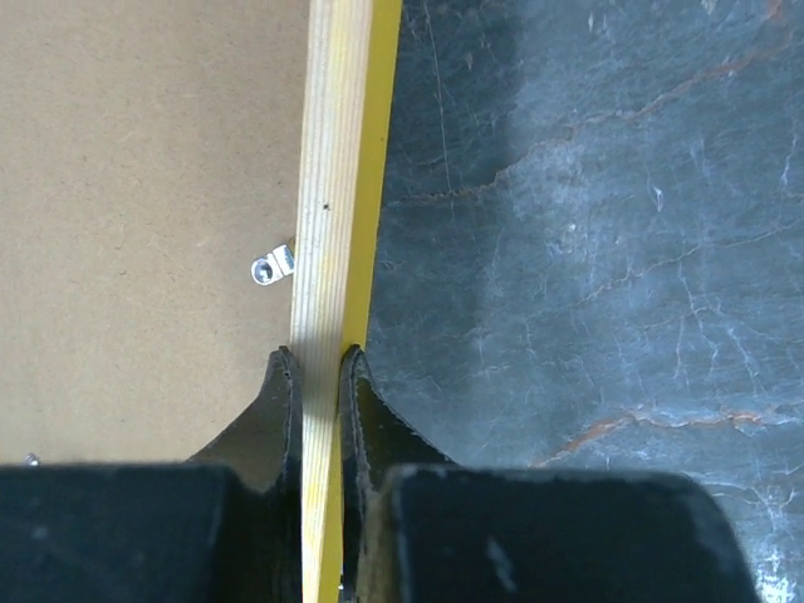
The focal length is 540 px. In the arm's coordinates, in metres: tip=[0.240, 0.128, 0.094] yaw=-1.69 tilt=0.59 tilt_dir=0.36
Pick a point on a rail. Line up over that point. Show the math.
Rail: at (336, 151)
Going straight down, the gripper lands at: (389, 270)
Offset right in the image ~ 0.000 m
Offset up in the image ~ 0.055 m
Image right, in the arm's axes = (cos(yaw), sin(yaw)) = (cos(-1.69), sin(-1.69)) = (-0.119, -0.993)
Image up, in the arm's axes = (-sin(yaw), cos(yaw)) = (0.993, -0.119)
Move = offset right * image right + offset up * image up = 0.000 * (-0.119, -0.993) + 0.055 * (0.993, -0.119) = (0.055, -0.007) m
New position = tip + move = (0.240, 0.128) + (0.055, -0.007) = (0.295, 0.121) m
Distance to move = sqrt(0.055**2 + (-0.007)**2) = 0.055 m
Lined up already (within 0.02 m)? 0.055 >= 0.02, so no
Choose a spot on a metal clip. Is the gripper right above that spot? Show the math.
Metal clip: at (271, 266)
Going straight down, the gripper lands at: (389, 270)
Offset right in the image ~ -0.041 m
Offset up in the image ~ 0.006 m
Image right, in the arm's axes = (cos(yaw), sin(yaw)) = (cos(-1.69), sin(-1.69)) = (-0.119, -0.993)
Image up, in the arm's axes = (-sin(yaw), cos(yaw)) = (0.993, -0.119)
Move = offset right * image right + offset up * image up = -0.041 * (-0.119, -0.993) + 0.006 * (0.993, -0.119) = (0.011, 0.040) m
New position = tip + move = (0.240, 0.128) + (0.011, 0.040) = (0.251, 0.168) m
Distance to move = sqrt(0.011**2 + 0.040**2) = 0.041 m
Lined up (within 0.02 m)? 0.041 >= 0.02, so no
